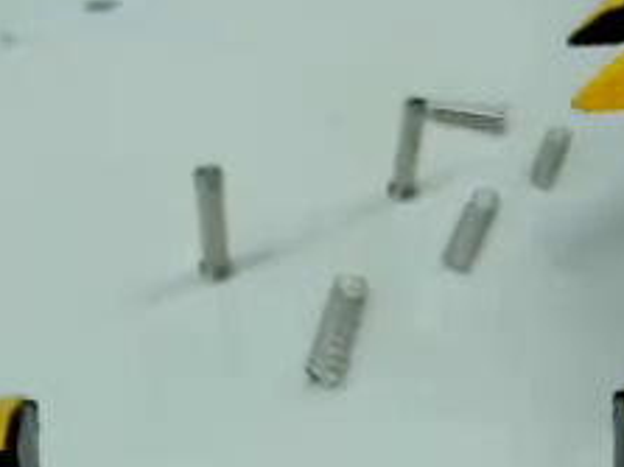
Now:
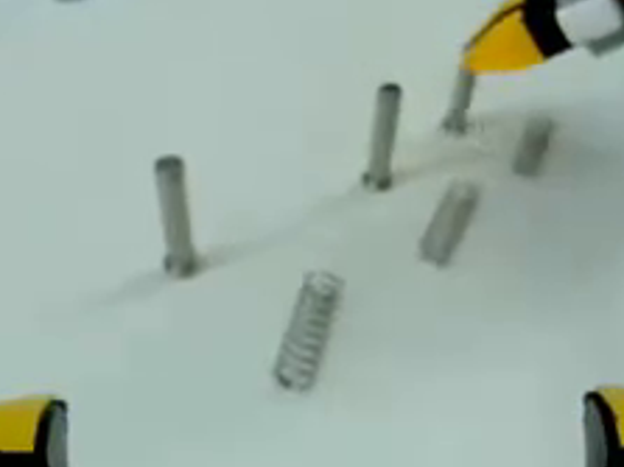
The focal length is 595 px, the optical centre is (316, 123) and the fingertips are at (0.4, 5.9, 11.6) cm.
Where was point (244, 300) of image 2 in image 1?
[275, 303]
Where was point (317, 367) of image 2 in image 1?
[347, 366]
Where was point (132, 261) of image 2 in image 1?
[164, 266]
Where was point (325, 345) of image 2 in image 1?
[354, 346]
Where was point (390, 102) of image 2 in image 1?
[415, 114]
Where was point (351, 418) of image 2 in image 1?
[379, 418]
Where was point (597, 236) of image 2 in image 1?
[613, 245]
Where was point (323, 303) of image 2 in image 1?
[352, 305]
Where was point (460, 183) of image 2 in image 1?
[482, 193]
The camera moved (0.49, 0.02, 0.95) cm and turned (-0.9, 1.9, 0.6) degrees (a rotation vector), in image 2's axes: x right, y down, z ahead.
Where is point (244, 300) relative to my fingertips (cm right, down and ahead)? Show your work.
Same point in image 1: (275, 303)
Lens distortion: too large to triangulate
Depth ~ 24.3 cm
Right of the camera ~ -3.0 cm
Down from the camera ~ 7.5 cm
From the fingertips = (right, down, depth) - fingertips = (-3.0, 7.5, 24.3) - (0.4, 5.9, 11.6) = (-3.4, 1.6, 12.7) cm
Is that point where the fingertips would close? no
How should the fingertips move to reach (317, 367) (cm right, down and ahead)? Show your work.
Same point in image 1: (347, 366)
Lens distortion: too large to triangulate
Depth ~ 21.4 cm
Right of the camera ~ 0.1 cm
Down from the camera ~ 9.3 cm
From the fingertips = (right, down, depth) - fingertips = (0.1, 9.3, 21.4) - (0.4, 5.9, 11.6) = (-0.3, 3.4, 9.8) cm
Is that point where the fingertips would close? no
